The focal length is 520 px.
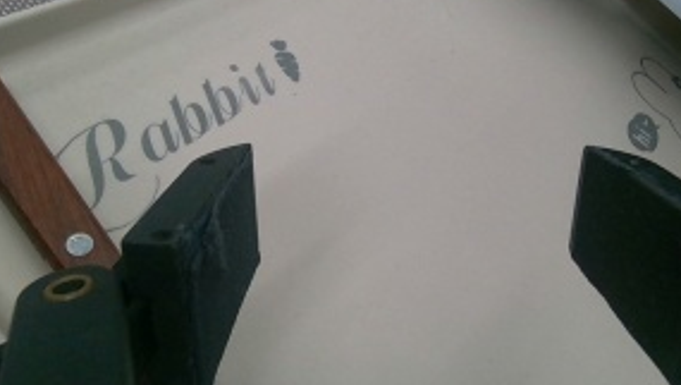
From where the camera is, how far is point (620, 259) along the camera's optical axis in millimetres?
88

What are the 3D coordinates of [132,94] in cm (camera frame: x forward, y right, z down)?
(16.7, -6.6, -3.1)

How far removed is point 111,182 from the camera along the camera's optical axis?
151 millimetres

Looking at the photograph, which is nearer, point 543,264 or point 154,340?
point 154,340

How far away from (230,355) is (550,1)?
0.872 feet

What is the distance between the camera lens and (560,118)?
0.243 m

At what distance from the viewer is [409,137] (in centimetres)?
20.2

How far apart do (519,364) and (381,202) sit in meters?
0.071

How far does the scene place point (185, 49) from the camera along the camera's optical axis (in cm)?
18.3

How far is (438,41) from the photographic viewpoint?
0.238 metres

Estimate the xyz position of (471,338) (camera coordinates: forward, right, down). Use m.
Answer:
(0.168, 0.043, 0.047)

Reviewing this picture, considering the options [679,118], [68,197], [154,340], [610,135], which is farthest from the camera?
[679,118]

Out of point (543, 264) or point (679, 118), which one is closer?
point (543, 264)

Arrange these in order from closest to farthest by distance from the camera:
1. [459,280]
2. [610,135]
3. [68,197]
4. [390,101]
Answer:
[68,197], [459,280], [390,101], [610,135]

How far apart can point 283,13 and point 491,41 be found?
108 mm

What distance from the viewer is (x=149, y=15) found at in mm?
184

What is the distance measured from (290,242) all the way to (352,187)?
32 millimetres

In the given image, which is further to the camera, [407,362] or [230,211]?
[407,362]

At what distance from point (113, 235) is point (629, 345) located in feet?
0.596

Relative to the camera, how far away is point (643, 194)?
82mm

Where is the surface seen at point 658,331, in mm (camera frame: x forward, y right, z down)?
(79, 50, 22)

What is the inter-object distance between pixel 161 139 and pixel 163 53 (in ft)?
0.116

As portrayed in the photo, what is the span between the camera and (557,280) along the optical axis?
19.3 cm
